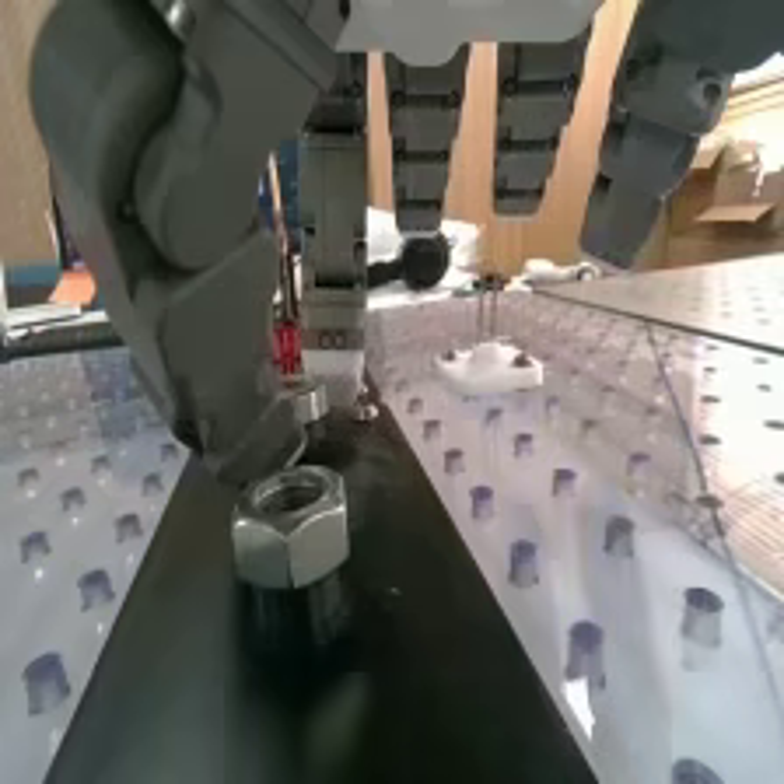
Q: How wide is the big silver nut located at (288, 530) where the fingers would close on it in centimetres?
A: 1.8 cm
Q: How much distance separates the camera from the big silver nut located at (288, 530) in centimetres?
A: 7.4 cm
